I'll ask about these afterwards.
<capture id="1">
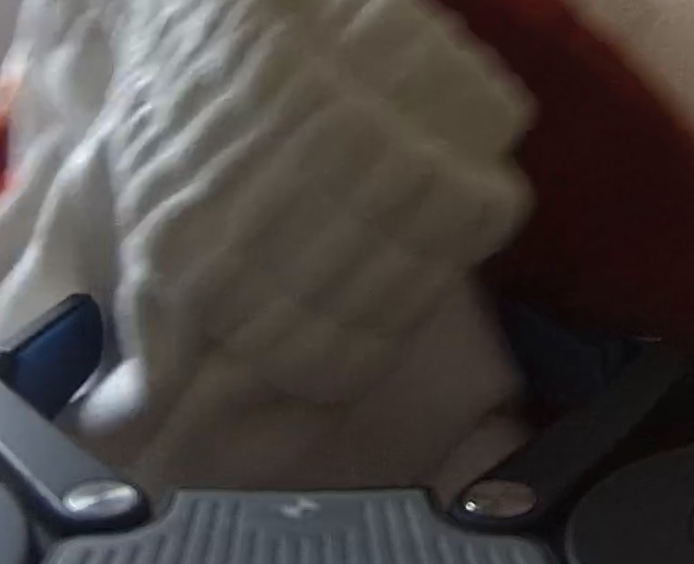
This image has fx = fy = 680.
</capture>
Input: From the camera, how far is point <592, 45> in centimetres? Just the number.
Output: 15.7
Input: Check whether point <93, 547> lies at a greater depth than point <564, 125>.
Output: No
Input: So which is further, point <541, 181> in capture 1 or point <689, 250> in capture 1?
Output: point <541, 181> in capture 1
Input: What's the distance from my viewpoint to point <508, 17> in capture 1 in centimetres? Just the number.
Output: 18.1
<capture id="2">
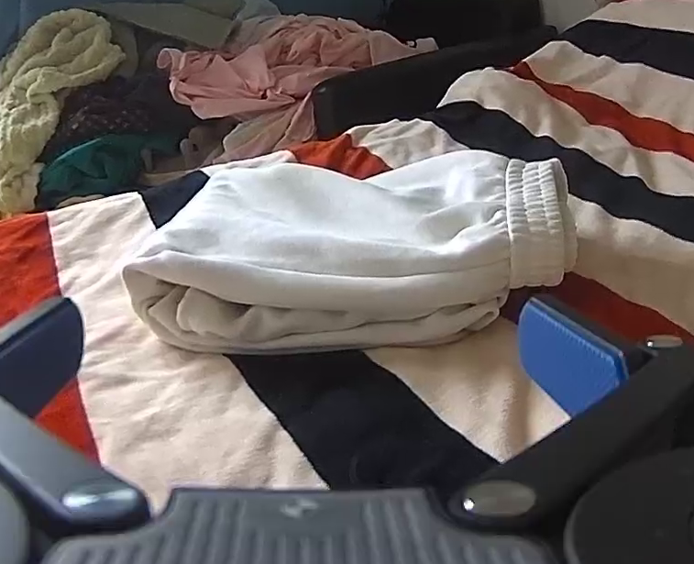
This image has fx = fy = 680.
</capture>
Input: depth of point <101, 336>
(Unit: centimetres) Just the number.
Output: 56.4
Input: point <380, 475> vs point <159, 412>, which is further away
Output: point <159, 412>
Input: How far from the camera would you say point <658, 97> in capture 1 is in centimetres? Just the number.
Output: 14.0
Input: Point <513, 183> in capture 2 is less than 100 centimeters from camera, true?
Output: Yes
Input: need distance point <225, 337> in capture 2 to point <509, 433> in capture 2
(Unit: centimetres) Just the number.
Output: 22.6
